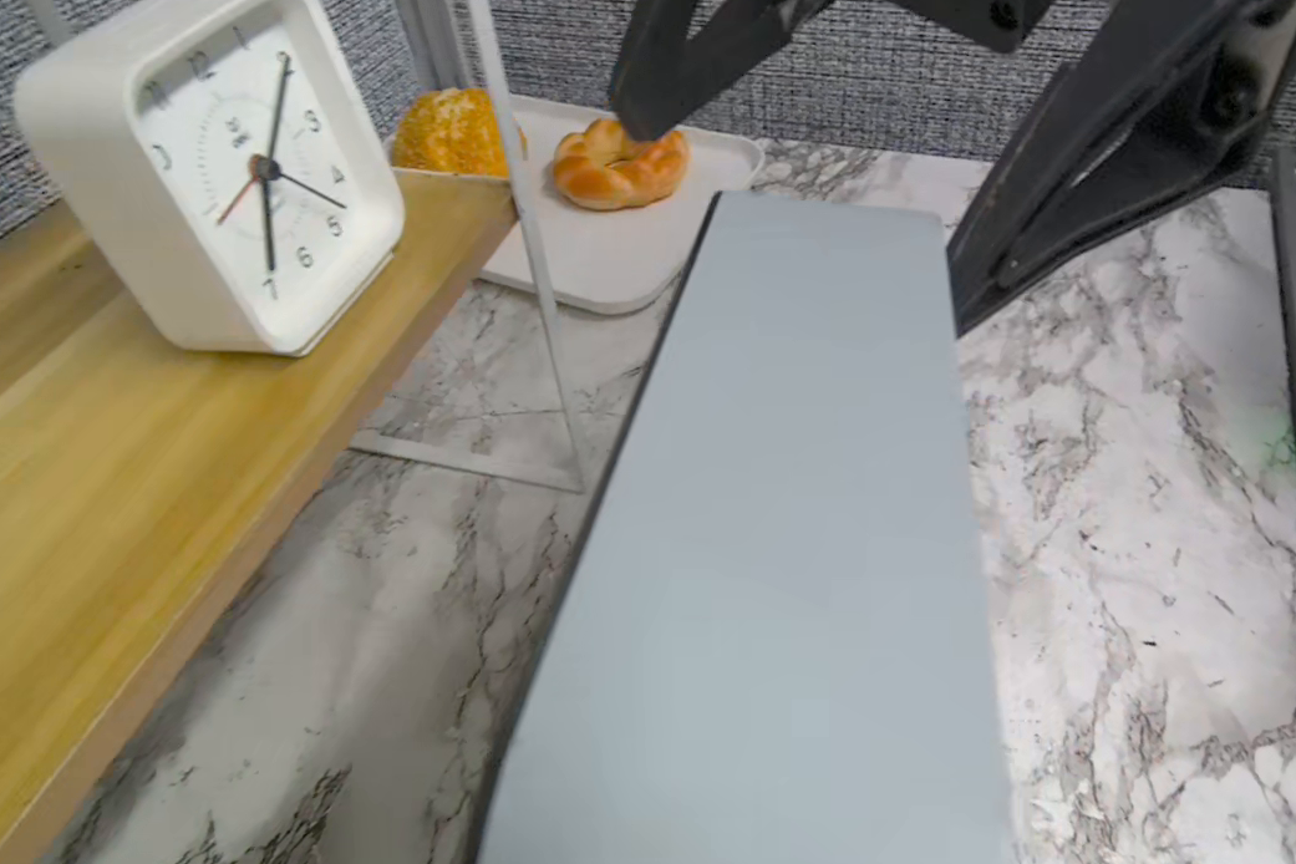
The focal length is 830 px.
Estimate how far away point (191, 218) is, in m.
0.229
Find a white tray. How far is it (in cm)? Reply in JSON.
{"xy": [616, 253], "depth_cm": 57.4}
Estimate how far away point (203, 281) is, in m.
0.243
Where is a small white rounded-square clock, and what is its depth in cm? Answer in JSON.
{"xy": [193, 123], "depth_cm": 23.2}
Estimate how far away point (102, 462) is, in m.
0.247
